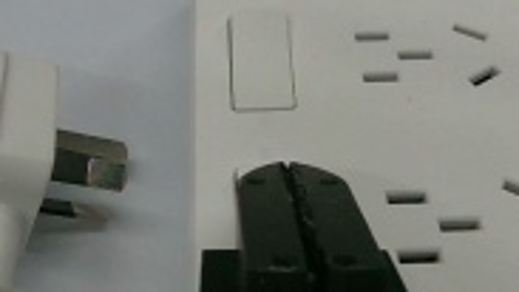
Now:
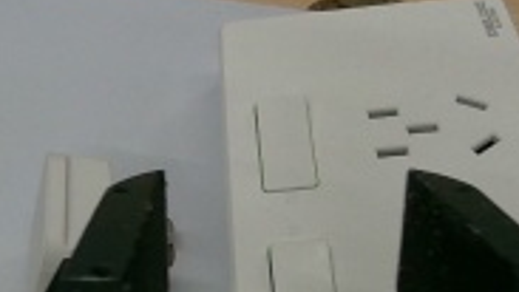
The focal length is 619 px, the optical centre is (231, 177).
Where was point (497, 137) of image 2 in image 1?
[497, 70]
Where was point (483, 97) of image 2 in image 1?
[483, 28]
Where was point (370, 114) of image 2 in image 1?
[357, 37]
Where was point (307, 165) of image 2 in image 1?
[284, 86]
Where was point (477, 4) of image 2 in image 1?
out of view
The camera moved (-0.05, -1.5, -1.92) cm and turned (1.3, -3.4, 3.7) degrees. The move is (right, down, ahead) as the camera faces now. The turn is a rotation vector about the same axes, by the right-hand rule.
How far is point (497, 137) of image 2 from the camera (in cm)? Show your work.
Match in image 1: (497, 70)
Lens distortion: small
Without the rotation = (497, 70) rotated by (-1.3, 3.4, -3.7) degrees = (533, 63)
Disparity in y = 63 - 137 = -74 px
Pixels from centre = 63 - 177 = -114 px
Depth = (focal length * move down - pixels from centre * move ahead) / disparity = (619 * (-1.5) - (-114) * (-1.92)) / (-74) = (-928.5 - 218.88) / (-74) = -1147.38 / (-74) = 15.5 cm
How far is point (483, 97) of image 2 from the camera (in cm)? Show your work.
Match in image 1: (483, 28)
Lens distortion: small
Without the rotation = (483, 28) rotated by (-1.3, 3.4, -3.7) degrees = (515, 22)
Disparity in y = 22 - 97 = -75 px
Pixels from centre = 22 - 177 = -155 px
Depth = (focal length * move down - pixels from centre * move ahead) / disparity = (619 * (-1.5) - (-155) * (-1.92)) / (-75) = (-928.5 - 297.6) / (-75) = -1226.1 / (-75) = 16.3 cm
